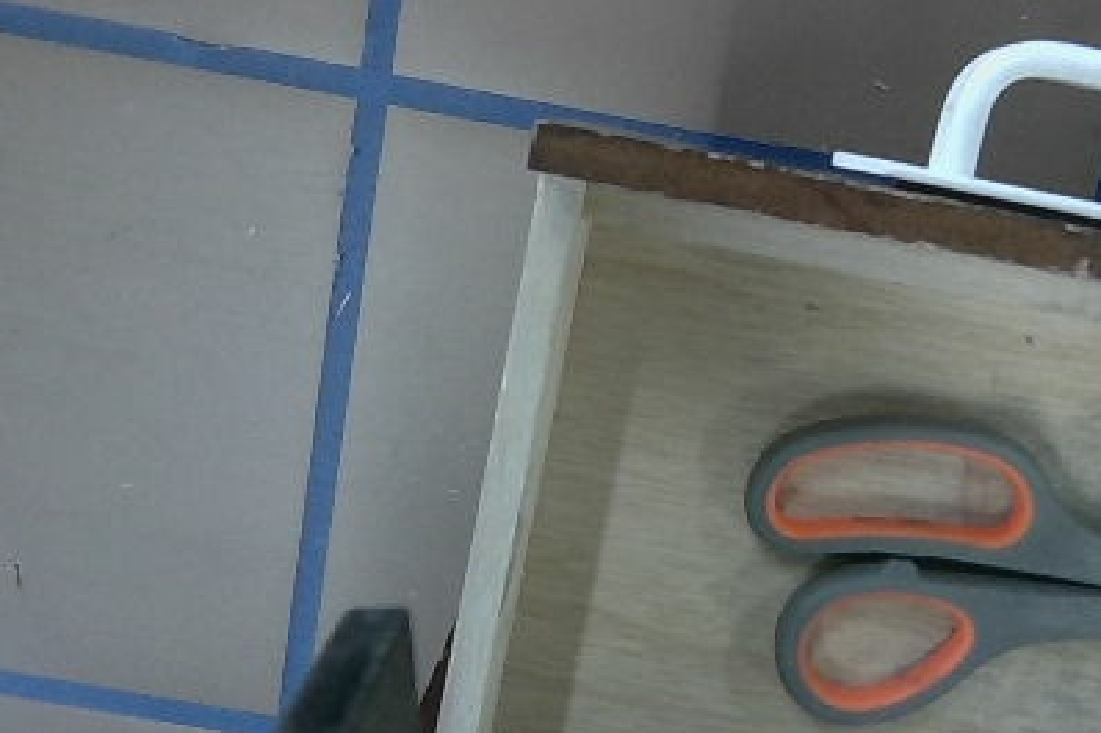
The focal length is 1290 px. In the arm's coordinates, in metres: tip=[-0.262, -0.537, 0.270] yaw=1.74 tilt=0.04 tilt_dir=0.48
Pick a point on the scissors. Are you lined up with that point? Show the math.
Scissors: pixel (991, 568)
Spot straight below the gripper: (761, 305)
Gap right in the image ≈ 0.056 m
Gap up in the image ≈ -0.065 m
Image right, in the arm's axes = (cos(yaw), sin(yaw)) = (cos(1.74), sin(1.74)) = (-0.168, 0.986)
Image up, in the arm's axes = (-sin(yaw), cos(yaw)) = (-0.986, -0.168)
Move = gap right × image right + gap up × image up = 0.056 × (-0.168, 0.986) + (-0.065) × (-0.986, -0.168) = (0.055, 0.066) m
Target = tip + move = (-0.262, -0.537) + (0.055, 0.066) = (-0.207, -0.471) m
Length of the move = √(0.055² + 0.066²) = 0.086 m
Lined up (within 0.02 m)? 0.086 ≥ 0.02, so no
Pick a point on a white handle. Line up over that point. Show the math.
White handle: pixel (1038, 59)
Spot straight below the gripper: (761, 305)
Gap right in the image ≈ 0.056 m
Gap up in the image ≈ 0.060 m
Image right, in the arm's axes = (cos(yaw), sin(yaw)) = (cos(1.74), sin(1.74)) = (-0.168, 0.986)
Image up, in the arm's axes = (-sin(yaw), cos(yaw)) = (-0.986, -0.168)
Move = gap right × image right + gap up × image up = 0.056 × (-0.168, 0.986) + 0.060 × (-0.986, -0.168) = (-0.069, 0.045) m
Target = tip + move = (-0.262, -0.537) + (-0.069, 0.045) = (-0.331, -0.492) m
Length of the move = √((-0.069)² + 0.045²) = 0.082 m
Lined up before the move (within 0.02 m)? 0.082 ≥ 0.02, so no
